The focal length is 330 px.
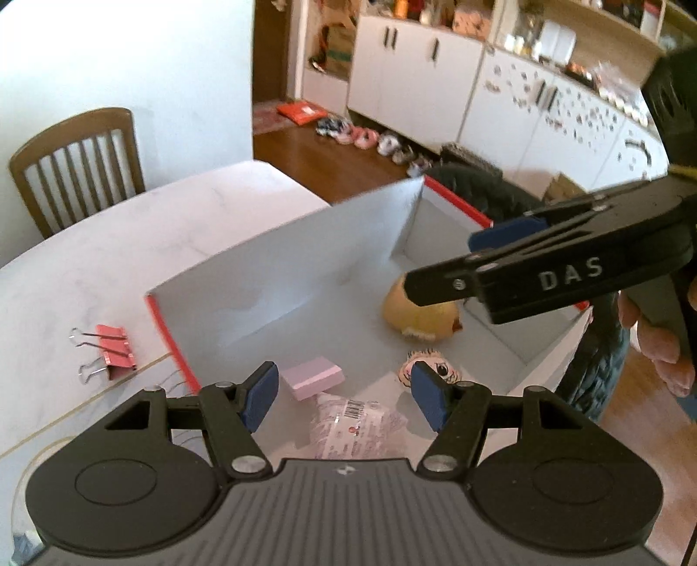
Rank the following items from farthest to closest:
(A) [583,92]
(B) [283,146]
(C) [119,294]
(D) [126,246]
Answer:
(B) [283,146], (A) [583,92], (D) [126,246], (C) [119,294]

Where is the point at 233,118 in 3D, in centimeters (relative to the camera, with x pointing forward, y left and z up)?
(104.7, 41.9, 64.1)

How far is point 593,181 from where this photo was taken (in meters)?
1.201

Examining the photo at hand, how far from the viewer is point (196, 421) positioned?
0.276ft

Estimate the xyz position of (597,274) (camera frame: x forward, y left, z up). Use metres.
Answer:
(0.083, -0.082, 0.005)

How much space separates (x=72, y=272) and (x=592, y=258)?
1.600 ft

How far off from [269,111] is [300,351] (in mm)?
2785

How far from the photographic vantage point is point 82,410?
0.215 meters

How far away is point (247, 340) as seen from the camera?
0.291 meters

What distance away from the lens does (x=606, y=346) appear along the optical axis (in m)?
0.346

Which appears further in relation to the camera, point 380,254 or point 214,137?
point 214,137

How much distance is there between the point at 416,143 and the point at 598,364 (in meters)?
1.989

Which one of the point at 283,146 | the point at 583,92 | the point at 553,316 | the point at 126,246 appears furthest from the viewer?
the point at 283,146

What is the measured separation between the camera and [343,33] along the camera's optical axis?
1.906 meters

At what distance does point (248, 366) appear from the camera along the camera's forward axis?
0.901ft

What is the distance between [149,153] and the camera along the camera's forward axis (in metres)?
0.910

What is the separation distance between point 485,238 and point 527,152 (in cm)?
163.6

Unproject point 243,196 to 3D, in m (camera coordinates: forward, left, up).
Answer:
(0.436, 0.145, 0.133)

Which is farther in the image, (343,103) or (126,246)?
(343,103)

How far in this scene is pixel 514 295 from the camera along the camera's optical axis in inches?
4.20

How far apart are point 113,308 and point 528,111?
182.5 cm

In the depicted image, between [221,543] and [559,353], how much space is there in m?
0.251

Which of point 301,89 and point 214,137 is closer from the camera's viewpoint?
point 214,137
